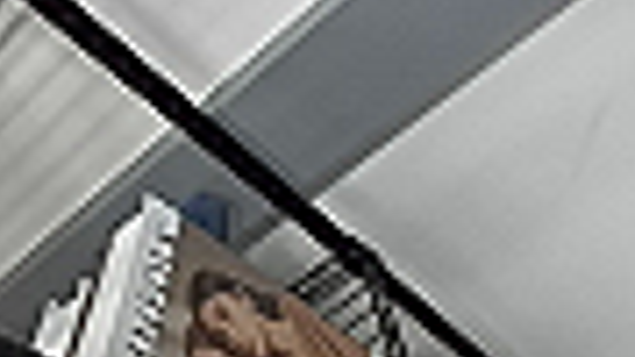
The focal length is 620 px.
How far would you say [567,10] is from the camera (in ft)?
1.784

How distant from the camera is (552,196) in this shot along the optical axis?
2.206ft

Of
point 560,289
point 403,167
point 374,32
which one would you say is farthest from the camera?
point 560,289

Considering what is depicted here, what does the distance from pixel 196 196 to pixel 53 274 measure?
17.8 centimetres

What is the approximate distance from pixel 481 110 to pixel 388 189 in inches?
4.80

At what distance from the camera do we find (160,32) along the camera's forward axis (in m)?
0.525

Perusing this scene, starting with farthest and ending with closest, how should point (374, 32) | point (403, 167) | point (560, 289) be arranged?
point (560, 289), point (403, 167), point (374, 32)

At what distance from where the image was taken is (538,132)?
0.621 metres

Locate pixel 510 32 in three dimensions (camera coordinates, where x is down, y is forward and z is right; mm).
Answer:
(-125, 542, 166)

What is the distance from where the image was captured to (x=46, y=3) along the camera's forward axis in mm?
438

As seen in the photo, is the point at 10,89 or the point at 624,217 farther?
the point at 624,217

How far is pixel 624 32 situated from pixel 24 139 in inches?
21.49

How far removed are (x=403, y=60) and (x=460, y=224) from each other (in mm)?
223

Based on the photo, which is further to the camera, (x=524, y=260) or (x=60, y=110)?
(x=524, y=260)

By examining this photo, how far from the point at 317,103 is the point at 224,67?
0.086m

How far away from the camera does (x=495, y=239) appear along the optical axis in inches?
27.57

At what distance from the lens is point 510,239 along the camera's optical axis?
0.702 metres

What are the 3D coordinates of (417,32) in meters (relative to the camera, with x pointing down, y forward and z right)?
(-0.122, 0.528, 0.084)

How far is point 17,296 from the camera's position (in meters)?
0.644

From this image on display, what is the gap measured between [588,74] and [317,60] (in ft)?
0.859

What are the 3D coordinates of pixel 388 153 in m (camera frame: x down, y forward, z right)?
(-0.024, 0.616, 0.071)

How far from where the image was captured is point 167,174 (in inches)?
22.82

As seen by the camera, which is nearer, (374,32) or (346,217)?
(374,32)
